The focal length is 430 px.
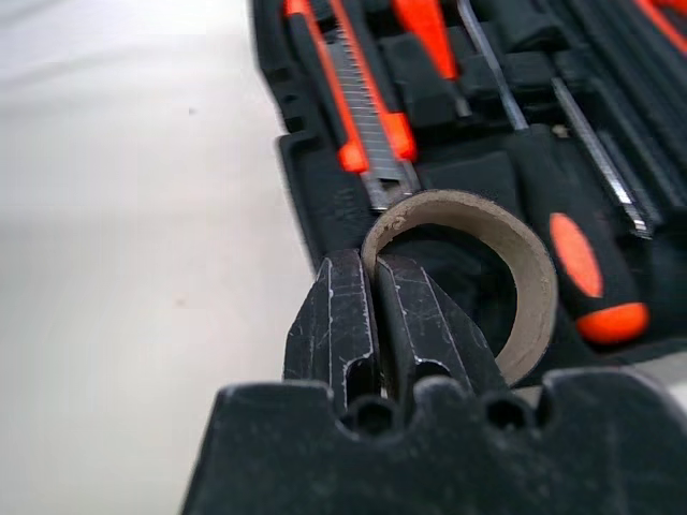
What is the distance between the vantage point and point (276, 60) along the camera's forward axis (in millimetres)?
187

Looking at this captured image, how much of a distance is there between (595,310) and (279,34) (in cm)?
17.4

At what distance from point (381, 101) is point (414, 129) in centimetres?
1.9

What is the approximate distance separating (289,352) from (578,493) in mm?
44

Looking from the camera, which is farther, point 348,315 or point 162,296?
point 162,296

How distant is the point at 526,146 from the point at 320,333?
136 millimetres

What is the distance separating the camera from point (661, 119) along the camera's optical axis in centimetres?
16.4

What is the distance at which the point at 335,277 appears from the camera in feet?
0.282

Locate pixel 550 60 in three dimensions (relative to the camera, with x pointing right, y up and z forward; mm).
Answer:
(93, 87, 185)

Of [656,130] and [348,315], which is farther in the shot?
[656,130]

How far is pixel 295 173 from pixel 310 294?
3.45 inches

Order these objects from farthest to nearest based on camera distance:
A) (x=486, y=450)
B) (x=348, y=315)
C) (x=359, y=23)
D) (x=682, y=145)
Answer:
(x=359, y=23)
(x=682, y=145)
(x=348, y=315)
(x=486, y=450)

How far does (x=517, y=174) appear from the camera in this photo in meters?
0.160

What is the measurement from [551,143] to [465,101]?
0.128 ft

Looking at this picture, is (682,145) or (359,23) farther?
(359,23)

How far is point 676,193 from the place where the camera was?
0.507 feet

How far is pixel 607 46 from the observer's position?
0.585ft

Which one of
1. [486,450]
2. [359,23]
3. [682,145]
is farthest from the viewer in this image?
[359,23]

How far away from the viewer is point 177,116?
0.207 m

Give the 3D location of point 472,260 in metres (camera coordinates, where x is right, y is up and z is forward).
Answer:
(0.045, -0.002, 0.143)

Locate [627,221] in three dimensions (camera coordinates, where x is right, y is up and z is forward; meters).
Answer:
(0.110, 0.013, 0.159)

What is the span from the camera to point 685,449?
1.92 inches

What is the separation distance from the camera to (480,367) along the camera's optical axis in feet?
0.214
